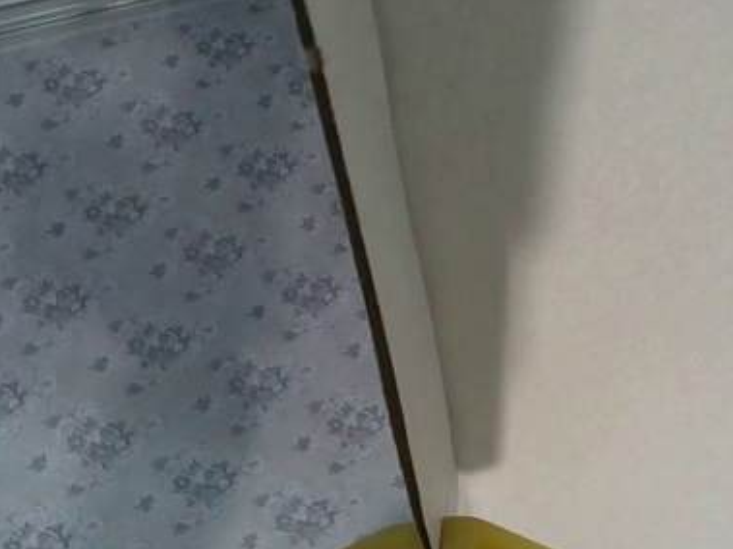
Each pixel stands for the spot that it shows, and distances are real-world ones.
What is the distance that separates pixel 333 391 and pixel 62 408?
21.2 cm

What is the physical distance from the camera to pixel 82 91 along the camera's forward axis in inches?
25.81

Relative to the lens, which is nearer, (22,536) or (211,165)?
(22,536)

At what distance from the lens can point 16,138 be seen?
64.2cm

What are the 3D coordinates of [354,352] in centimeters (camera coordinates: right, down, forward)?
(-0.9, 6.7, 64.7)

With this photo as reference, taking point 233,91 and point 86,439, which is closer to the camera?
point 86,439

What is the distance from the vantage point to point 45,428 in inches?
23.94

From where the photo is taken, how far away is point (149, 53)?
66.9 cm

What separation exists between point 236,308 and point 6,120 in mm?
243

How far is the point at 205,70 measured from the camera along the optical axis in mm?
673

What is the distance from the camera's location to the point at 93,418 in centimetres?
61.3

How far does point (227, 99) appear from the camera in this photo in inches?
26.41

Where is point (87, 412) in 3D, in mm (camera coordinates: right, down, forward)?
(-218, 109, 614)

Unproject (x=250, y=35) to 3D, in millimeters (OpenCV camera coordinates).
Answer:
(-102, -213, 683)

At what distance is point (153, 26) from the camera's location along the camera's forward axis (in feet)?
2.21

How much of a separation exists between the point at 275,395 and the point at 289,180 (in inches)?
7.27

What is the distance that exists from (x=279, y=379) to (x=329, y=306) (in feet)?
0.24

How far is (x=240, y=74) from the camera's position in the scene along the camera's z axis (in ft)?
2.22

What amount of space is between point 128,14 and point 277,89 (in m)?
0.14

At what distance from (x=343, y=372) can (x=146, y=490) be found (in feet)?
0.59
